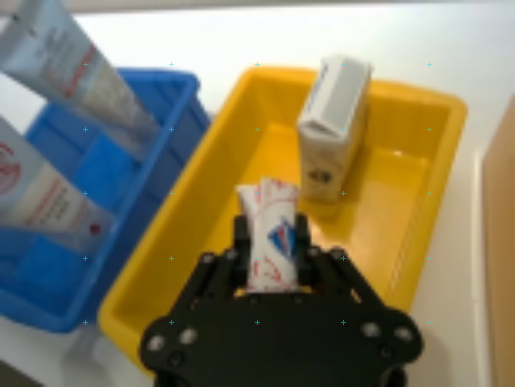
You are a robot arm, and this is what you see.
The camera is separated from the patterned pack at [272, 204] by 167 mm.
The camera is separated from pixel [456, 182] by 265 mm.
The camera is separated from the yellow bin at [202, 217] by 273 mm.
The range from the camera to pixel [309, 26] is 396 mm.
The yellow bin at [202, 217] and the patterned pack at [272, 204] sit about 121 mm from each other.
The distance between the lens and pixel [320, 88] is 197 mm.
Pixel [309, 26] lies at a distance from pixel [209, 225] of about 285 mm.
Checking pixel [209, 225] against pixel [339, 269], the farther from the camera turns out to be pixel [209, 225].
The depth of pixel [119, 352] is 271 mm.
